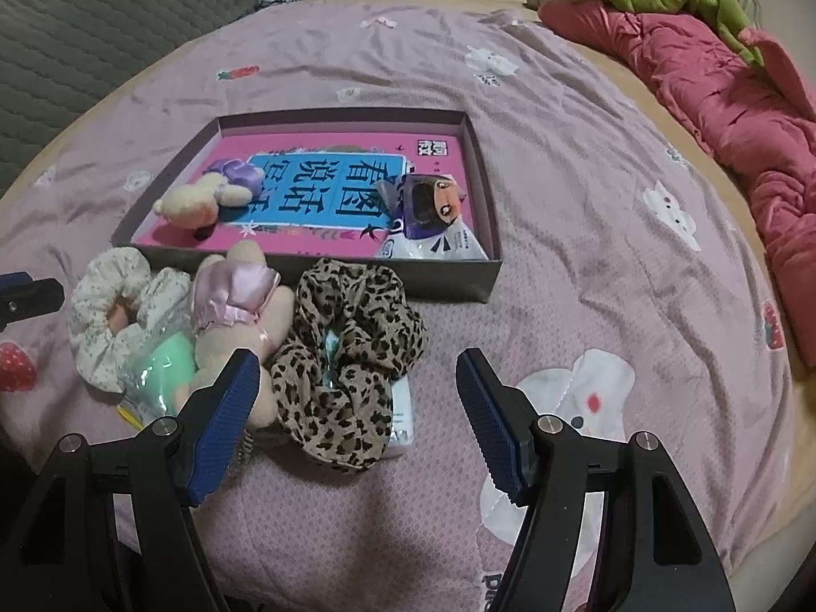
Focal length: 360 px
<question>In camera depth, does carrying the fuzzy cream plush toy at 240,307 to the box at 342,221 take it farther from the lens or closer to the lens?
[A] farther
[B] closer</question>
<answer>[A]</answer>
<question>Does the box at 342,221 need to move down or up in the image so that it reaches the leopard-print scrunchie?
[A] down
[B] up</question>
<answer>[A]</answer>
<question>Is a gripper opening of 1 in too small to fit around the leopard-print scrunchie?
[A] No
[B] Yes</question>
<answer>[B]</answer>
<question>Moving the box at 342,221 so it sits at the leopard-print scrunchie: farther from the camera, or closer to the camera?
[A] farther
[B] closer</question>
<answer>[B]</answer>
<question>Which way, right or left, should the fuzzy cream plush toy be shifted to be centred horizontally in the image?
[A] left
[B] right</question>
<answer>[B]</answer>
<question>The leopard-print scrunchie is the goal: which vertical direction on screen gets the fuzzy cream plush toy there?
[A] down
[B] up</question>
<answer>[A]</answer>
